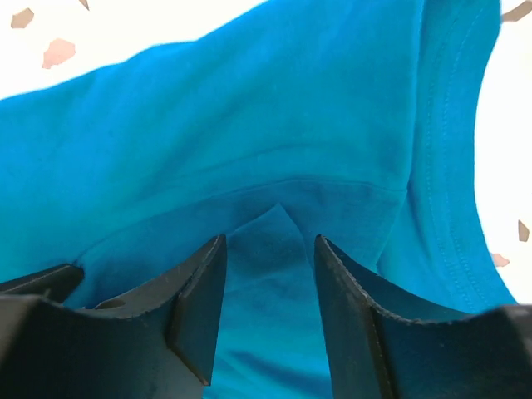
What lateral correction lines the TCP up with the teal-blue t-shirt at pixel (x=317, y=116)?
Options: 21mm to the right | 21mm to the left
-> 21mm to the right
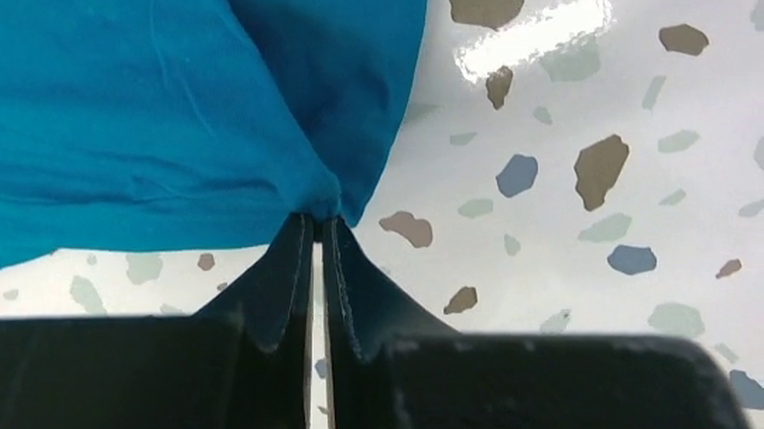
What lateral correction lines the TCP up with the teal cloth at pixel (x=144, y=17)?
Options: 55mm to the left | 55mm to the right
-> 55mm to the left
